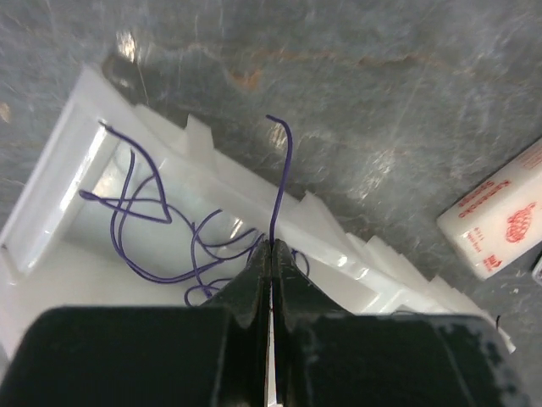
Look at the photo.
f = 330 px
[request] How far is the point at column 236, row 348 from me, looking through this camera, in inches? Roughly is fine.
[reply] 2 in from the camera.
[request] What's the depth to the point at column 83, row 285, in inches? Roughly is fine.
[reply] I'd estimate 8 in.
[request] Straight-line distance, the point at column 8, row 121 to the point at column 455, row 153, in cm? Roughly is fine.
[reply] About 28 cm apart.
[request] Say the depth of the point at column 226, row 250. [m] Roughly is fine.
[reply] 0.24 m, roughly.
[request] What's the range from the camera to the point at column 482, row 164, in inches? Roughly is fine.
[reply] 10 in, roughly.
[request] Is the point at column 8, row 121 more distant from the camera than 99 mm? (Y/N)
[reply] Y
